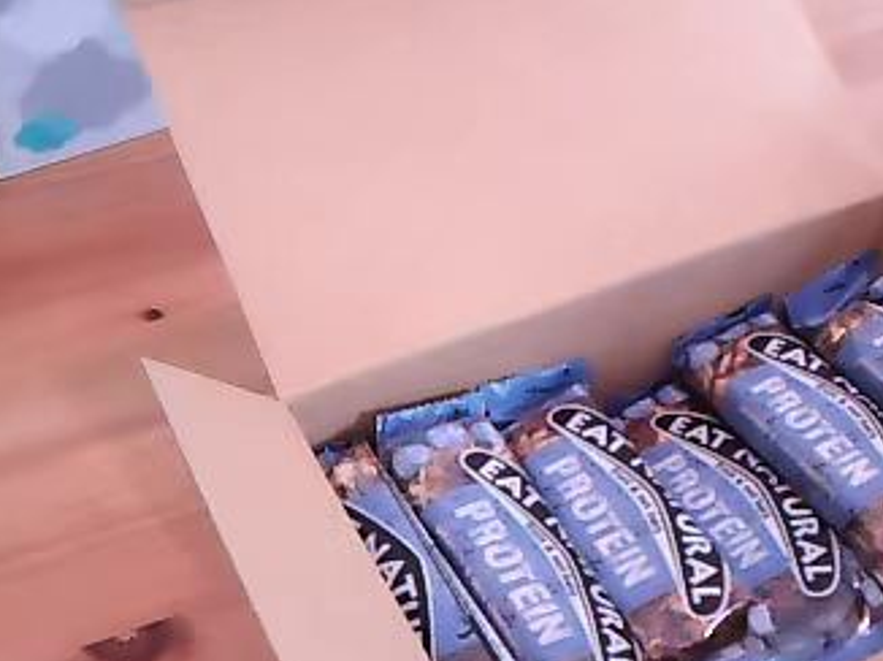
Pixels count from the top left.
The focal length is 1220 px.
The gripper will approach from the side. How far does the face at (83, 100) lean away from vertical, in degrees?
about 1 degree

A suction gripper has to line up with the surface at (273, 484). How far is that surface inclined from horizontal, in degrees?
about 48 degrees

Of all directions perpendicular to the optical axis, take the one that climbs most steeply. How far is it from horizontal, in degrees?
about 49 degrees

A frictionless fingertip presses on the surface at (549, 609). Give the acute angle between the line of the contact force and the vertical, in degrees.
about 12 degrees

